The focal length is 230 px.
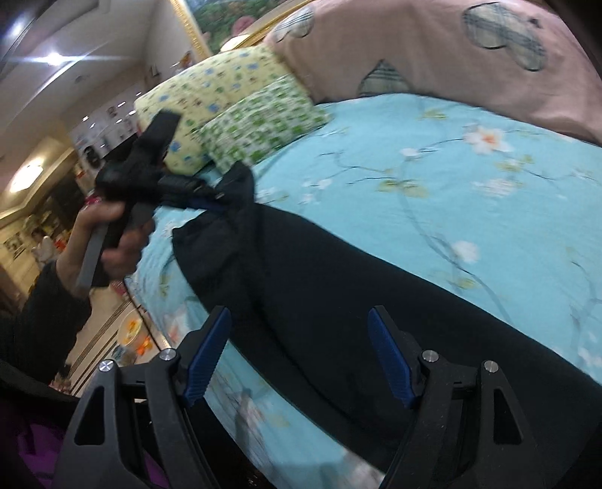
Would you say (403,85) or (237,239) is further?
(403,85)

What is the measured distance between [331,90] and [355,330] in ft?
2.355

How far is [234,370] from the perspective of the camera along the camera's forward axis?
20.1cm

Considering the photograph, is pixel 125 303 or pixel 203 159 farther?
pixel 125 303

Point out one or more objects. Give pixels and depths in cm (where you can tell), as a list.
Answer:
- floor (113, 339): 129.9 cm
- yellow flowered pillow (211, 94): 57.1 cm
- pants (339, 286): 22.0 cm
- pink quilt (452, 56)

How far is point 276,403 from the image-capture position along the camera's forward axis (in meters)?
0.167

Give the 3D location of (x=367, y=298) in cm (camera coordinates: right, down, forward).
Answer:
(6.2, 4.6, 19.9)

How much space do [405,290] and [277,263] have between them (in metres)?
0.147

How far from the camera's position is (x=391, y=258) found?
23.3 cm

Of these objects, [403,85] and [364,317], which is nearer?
[364,317]

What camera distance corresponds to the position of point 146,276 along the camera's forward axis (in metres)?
0.413

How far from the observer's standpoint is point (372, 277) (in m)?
0.214

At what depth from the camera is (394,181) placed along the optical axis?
0.319 meters

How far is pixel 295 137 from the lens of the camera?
597mm

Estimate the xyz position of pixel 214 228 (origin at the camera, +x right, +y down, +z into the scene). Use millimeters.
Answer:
(-148, -33, 388)

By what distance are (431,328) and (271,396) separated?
146mm

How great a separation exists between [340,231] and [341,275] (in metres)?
0.080

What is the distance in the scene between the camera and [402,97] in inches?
17.98
